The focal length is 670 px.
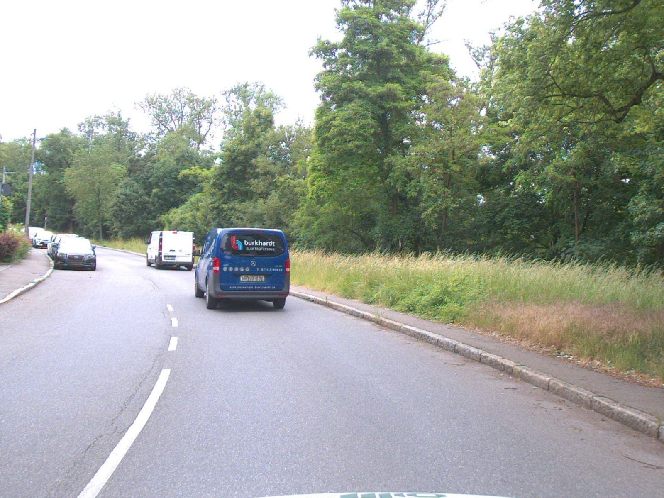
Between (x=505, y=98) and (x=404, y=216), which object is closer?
(x=505, y=98)

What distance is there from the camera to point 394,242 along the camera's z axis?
3119 cm

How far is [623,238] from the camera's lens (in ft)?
74.7

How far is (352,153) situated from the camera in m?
32.4

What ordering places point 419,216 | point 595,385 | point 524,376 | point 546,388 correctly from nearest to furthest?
point 595,385, point 546,388, point 524,376, point 419,216

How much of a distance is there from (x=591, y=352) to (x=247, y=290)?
317 inches

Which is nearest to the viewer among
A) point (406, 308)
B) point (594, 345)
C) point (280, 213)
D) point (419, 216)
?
point (594, 345)

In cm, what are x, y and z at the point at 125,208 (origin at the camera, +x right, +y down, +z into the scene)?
(-2348, -435, 7712)

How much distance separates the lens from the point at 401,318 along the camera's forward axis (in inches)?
546

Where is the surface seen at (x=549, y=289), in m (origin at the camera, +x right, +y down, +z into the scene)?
(4.27, 0.75, 13.03)

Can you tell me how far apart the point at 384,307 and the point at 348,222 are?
862 inches

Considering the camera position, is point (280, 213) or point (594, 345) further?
point (280, 213)

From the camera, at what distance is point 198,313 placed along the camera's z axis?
15084 mm

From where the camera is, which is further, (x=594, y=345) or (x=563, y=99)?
(x=563, y=99)

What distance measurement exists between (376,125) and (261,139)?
12597mm

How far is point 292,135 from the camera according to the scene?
146 feet

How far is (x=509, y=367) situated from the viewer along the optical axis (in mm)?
8258

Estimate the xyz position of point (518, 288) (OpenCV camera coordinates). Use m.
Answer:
(3.84, 0.78, 13.64)

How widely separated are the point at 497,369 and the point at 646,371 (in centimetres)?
178

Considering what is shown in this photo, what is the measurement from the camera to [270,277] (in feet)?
49.6

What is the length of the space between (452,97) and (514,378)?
68.4ft

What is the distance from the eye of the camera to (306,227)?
36.9m

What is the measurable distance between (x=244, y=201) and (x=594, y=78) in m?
36.4
